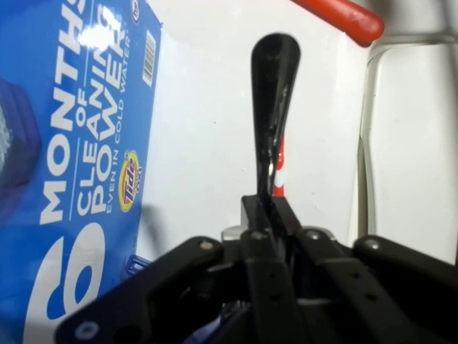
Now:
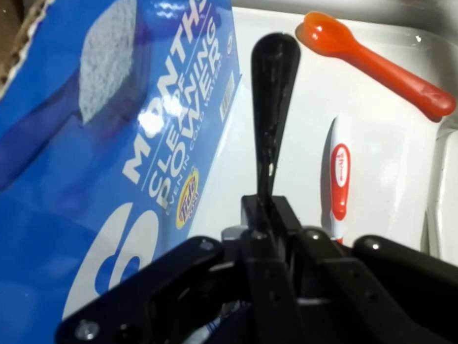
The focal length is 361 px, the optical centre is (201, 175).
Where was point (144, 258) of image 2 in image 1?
[96, 264]
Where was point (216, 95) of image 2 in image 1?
[134, 70]
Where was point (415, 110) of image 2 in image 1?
[344, 36]
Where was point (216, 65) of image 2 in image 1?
[124, 44]
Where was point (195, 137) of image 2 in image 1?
[119, 128]
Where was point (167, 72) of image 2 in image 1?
[59, 104]
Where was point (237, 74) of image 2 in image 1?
[156, 29]
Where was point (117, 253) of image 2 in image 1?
[63, 280]
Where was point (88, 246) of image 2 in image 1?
[28, 300]
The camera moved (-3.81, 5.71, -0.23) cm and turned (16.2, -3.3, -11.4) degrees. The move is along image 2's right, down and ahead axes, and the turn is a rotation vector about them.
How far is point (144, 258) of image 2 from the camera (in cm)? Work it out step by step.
Same point in image 1: (96, 264)
Lens distortion: small
With the camera's turn undone = (96, 264) rotated by (-16.2, 3.3, 11.4) degrees = (80, 356)
Parallax in y = 356 - 258 = 98 px
Pixels from centre = 356 - 175 = 181 px
Depth = (focal length * move down - pixels from centre * move ahead) / parallax = (361 * 5.71 - 181 * (-0.23)) / 98 = (2061.31 - (-41.63)) / 98 = 2102.94 / 98 = 21.5 cm
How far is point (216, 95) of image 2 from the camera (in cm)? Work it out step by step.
Same point in image 1: (134, 70)
Lens distortion: small
With the camera's turn undone = (134, 70) rotated by (-16.2, 3.3, 11.4) degrees = (169, 166)
Parallax in y = 166 - 95 = 71 px
Pixels from centre = 166 - 175 = -9 px
Depth = (focal length * move down - pixels from centre * move ahead) / parallax = (361 * 5.71 - (-9) * (-0.23)) / 71 = (2061.31 - 2.07) / 71 = 2059.24 / 71 = 29.0 cm
